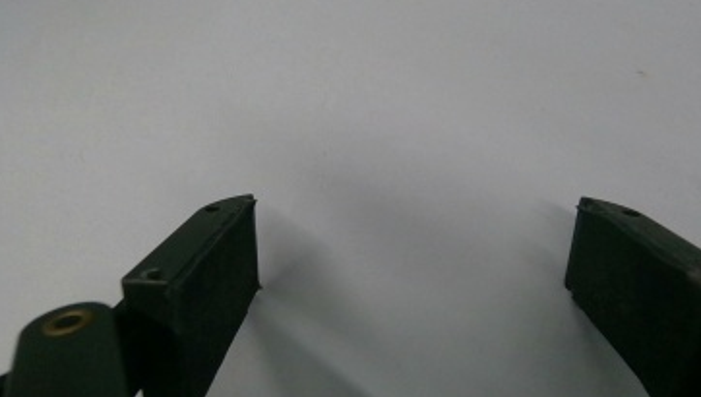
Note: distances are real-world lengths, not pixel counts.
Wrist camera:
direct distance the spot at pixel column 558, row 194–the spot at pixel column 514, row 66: 1.9 inches
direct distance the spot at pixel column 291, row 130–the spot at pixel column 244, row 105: 0.8 inches
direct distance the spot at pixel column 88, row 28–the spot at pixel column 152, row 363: 5.9 inches
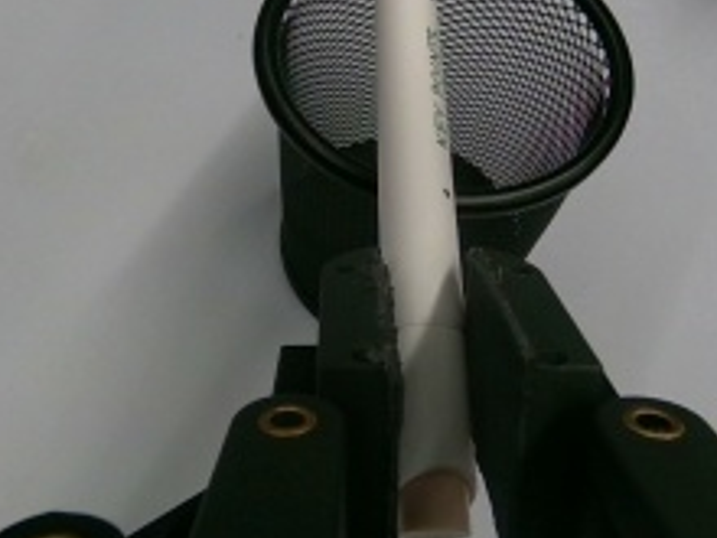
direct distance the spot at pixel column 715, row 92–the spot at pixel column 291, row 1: 8.1 inches
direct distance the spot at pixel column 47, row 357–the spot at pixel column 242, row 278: 2.7 inches
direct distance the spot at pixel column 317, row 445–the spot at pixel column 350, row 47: 6.8 inches
